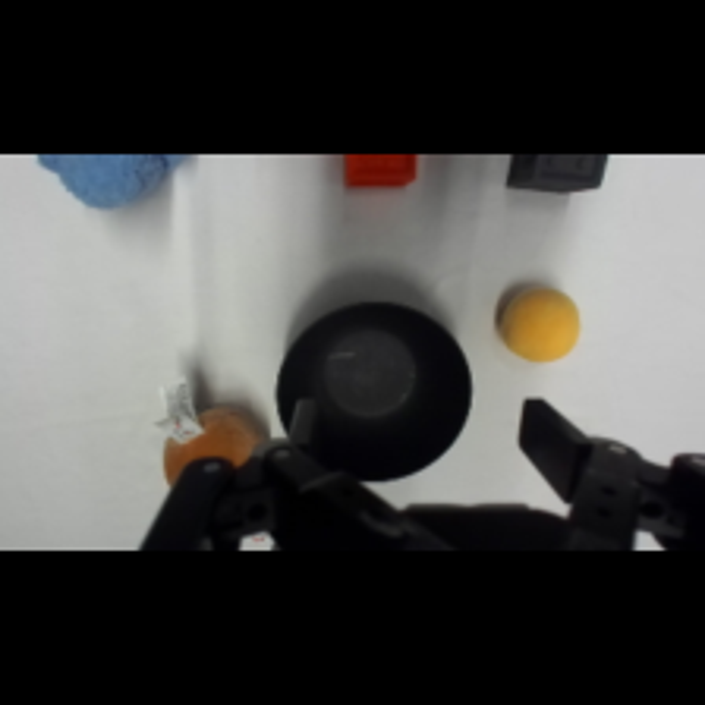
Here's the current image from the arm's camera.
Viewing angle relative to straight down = 15 deg
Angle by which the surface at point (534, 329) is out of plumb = 64 deg
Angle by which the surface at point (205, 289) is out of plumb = 90 deg
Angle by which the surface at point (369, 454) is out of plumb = 26 deg
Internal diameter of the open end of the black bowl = 158 millimetres
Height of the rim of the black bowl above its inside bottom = 49 millimetres
